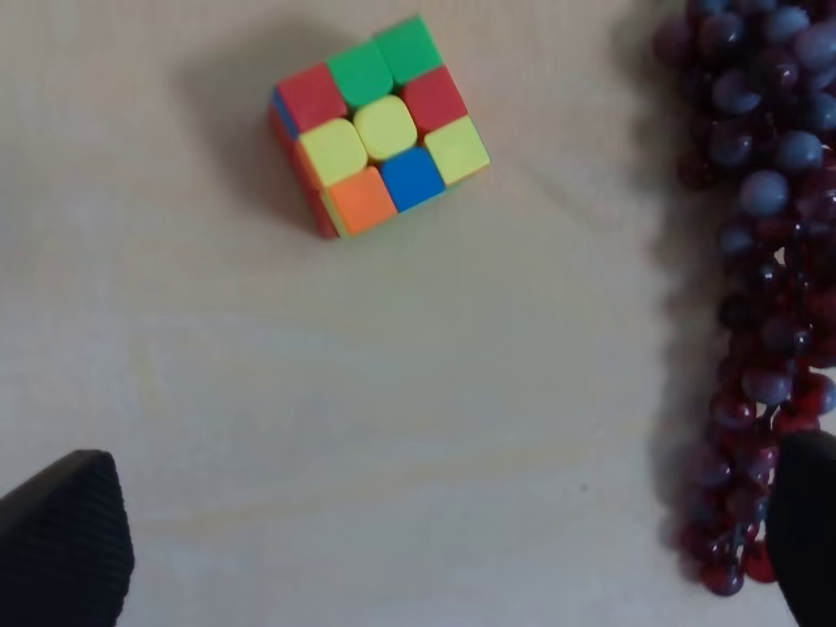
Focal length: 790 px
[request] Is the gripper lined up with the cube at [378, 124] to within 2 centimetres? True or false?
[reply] false
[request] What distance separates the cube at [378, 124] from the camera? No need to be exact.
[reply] around 26 centimetres
